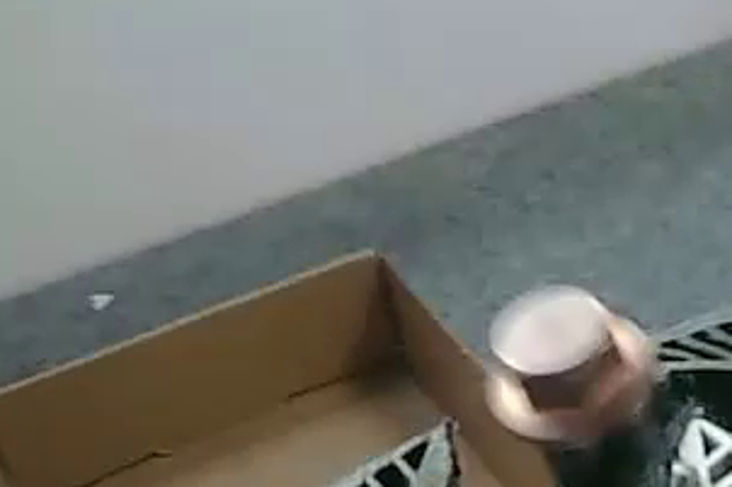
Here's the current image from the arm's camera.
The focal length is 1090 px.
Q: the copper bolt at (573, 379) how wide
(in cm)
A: 2.1 cm.
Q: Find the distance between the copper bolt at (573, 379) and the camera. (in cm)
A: 13.6 cm.
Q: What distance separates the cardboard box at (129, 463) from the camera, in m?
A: 0.402 m.
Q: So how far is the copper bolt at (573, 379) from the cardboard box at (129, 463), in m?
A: 0.310 m.
